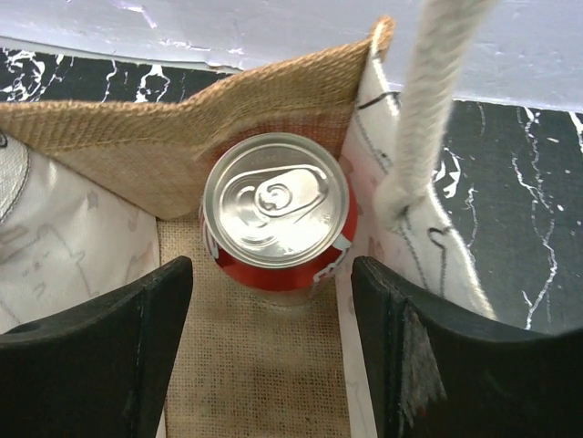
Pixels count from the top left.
Which of the spot at pixel <533, 166> and the spot at pixel <43, 192> is at the greater distance from the camera? Answer: spot at pixel <533, 166>
What's the range from the camera to the canvas bag at <101, 138>? (in mm) Just the number. Answer: 122
In this picture, how far from the camera is the red can at <279, 212>? (in mm) Just the number. Answer: 129
dist the canvas bag at <101, 138> to the red can at <279, 212>? (in mm) Just the number. Answer: 66
What's the 3D distance the spot at pixel <533, 166> to the spot at pixel <39, 212>? (in mm) Just the number. Answer: 301
Is the camera closer to the spot at pixel <39, 212> than to the spot at pixel <465, 198>? Answer: Yes.
Relative to the spot at pixel <221, 167>, how far back does the spot at pixel <128, 91> sit? (in mm) Just the number. Answer: 156
